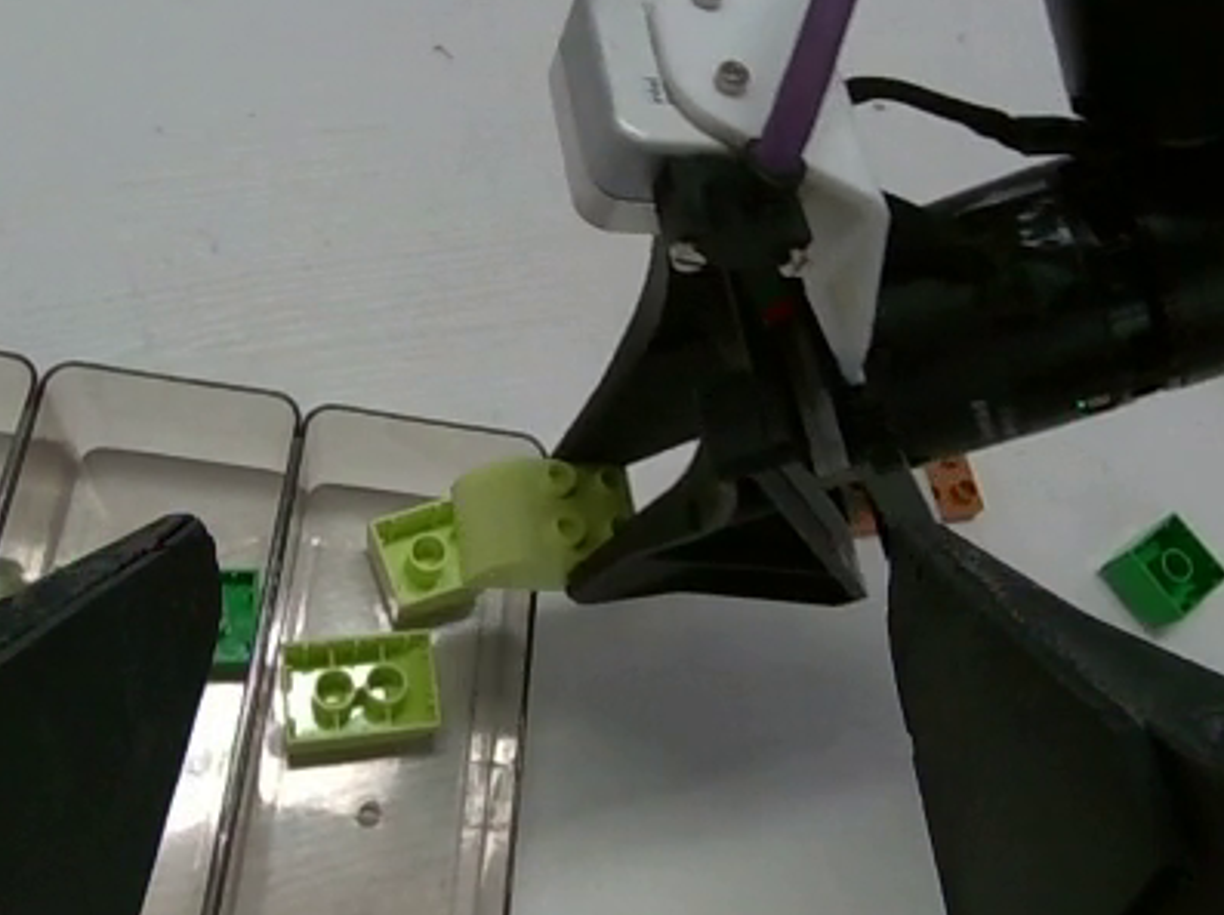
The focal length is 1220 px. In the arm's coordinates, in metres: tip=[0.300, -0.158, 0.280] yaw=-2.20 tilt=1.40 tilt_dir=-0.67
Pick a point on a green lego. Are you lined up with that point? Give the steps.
Green lego: at (362, 694)
Going straight down, the gripper lands at: (372, 876)
Offset right in the image ≈ -0.010 m
Offset up in the image ≈ 0.051 m
Image right, in the arm's axes = (cos(yaw), sin(yaw)) = (cos(-2.20), sin(-2.20)) = (-0.589, -0.808)
Image up, in the arm's axes = (-sin(yaw), cos(yaw)) = (0.808, -0.589)
Move = offset right × image right + offset up × image up = -0.010 × (-0.589, -0.808) + 0.051 × (0.808, -0.589) = (0.047, -0.022) m
Goal = tip + move = (0.300, -0.158) + (0.047, -0.022) = (0.347, -0.180) m
Length of the move = √(0.047² + (-0.022)²) = 0.052 m
Lined up (within 0.02 m)? 0.052 ≥ 0.02, so no
